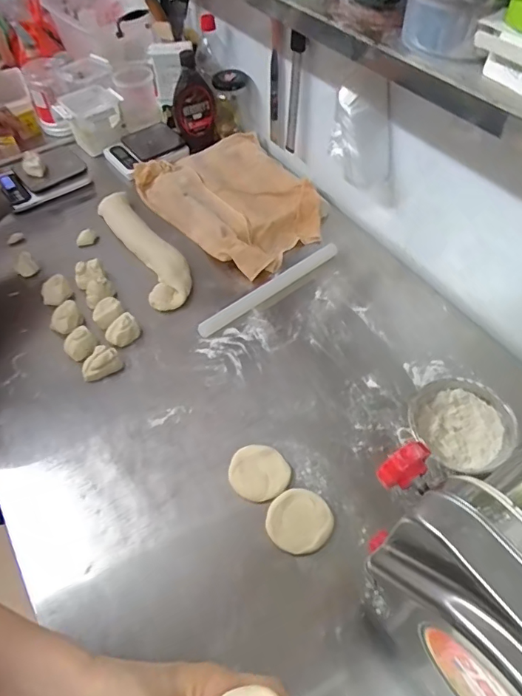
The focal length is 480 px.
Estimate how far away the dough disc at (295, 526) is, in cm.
65.1
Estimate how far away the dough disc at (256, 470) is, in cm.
70.3
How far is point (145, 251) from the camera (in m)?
0.963
